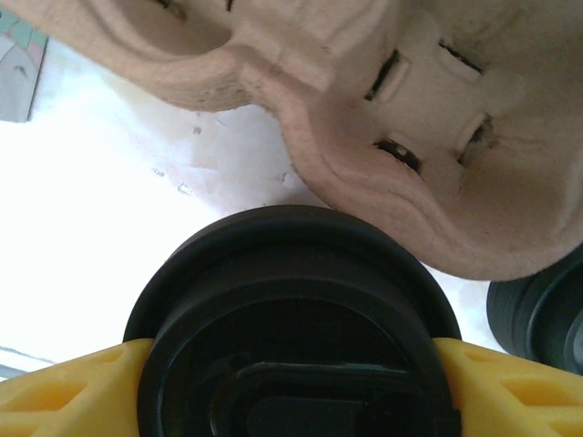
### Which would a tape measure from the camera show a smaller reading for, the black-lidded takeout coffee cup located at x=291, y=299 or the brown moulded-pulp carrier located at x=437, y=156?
The black-lidded takeout coffee cup

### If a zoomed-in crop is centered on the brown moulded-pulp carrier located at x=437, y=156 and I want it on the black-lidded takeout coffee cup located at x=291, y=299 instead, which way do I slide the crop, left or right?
Left

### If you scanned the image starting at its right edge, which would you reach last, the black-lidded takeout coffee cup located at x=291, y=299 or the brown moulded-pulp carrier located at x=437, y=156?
The black-lidded takeout coffee cup

